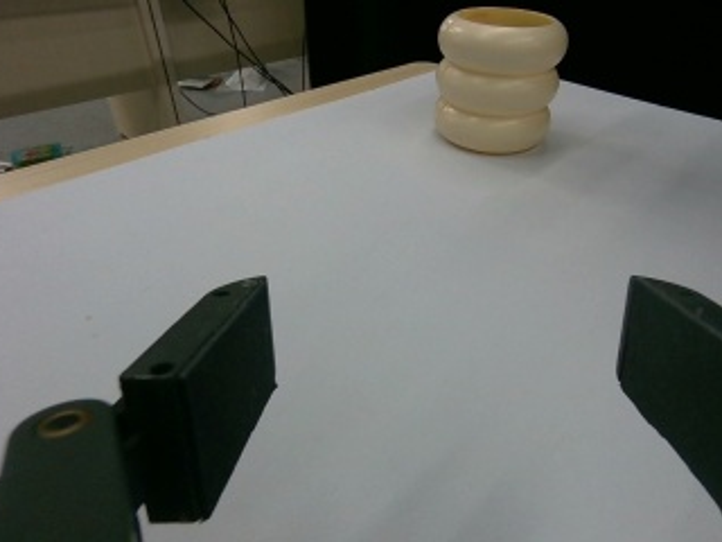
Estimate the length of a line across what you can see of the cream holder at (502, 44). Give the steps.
Real size ≈ 9.9 cm
Edges: (436, 76), (558, 83)
Size in pixels = √((558 − 436)² + (83 − 76)²) = 122 px
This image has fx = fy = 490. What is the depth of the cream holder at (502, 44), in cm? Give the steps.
Distance = focal length × real size / size in pixels = 490 × 9.9 / 122 = 39.8 cm
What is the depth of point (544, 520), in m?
0.18
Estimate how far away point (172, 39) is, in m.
1.51
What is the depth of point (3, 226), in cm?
30.3
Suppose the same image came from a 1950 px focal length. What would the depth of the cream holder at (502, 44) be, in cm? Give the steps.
Distance = focal length × real size / size in pixels = 1950 × 9.9 / 122 = 158.2 cm
